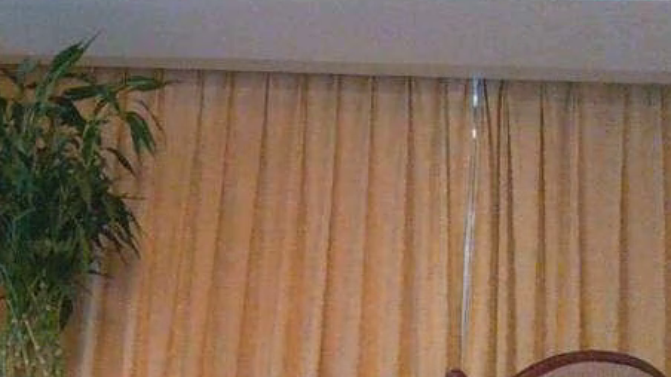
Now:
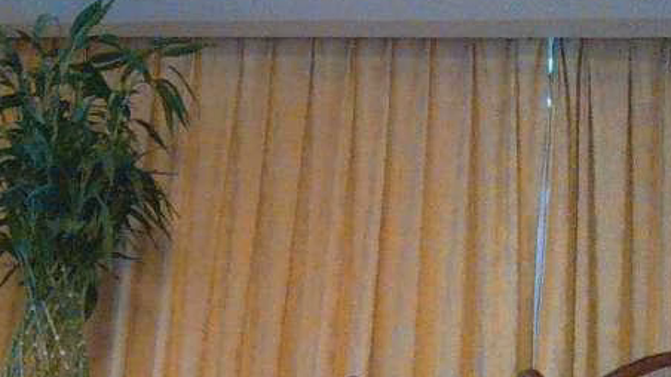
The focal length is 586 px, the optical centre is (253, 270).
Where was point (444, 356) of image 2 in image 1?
[385, 360]
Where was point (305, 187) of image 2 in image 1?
[260, 208]
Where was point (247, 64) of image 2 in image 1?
[206, 97]
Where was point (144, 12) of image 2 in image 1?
[113, 47]
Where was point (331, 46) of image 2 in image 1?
[284, 82]
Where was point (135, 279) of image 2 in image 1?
[104, 293]
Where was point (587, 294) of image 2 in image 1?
[506, 304]
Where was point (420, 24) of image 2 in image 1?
[362, 65]
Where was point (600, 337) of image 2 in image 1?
[518, 341]
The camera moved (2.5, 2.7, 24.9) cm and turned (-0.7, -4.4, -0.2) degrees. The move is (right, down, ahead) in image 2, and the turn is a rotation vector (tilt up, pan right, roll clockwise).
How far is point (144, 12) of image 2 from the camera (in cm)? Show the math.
Same point in image 1: (113, 47)
Lens distortion: small
Without the rotation = (113, 47) rotated by (0.7, 4.4, 0.2) degrees = (160, 42)
Parallax in y = 42 - 12 = 30 px
Pixels from centre = 42 - 270 = -228 px
Depth = (focal length · move down - pixels from centre · move ahead) / parallax = (586 · 2.7 - (-228) · 24.9) / 30 = (1582.2 - (-5677.2)) / 30 = 7259.4 / 30 = 242.0 cm
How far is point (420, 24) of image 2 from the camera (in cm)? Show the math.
Same point in image 1: (362, 65)
Lens distortion: small
Without the rotation = (362, 65) rotated by (0.7, 4.4, 0.2) degrees = (411, 54)
Parallax in y = 54 - 24 = 30 px
Pixels from centre = 54 - 270 = -216 px
Depth = (focal length · move down - pixels from centre · move ahead) / parallax = (586 · 2.7 - (-216) · 24.9) / 30 = (1582.2 - (-5378.4)) / 30 = 6960.6 / 30 = 232.0 cm
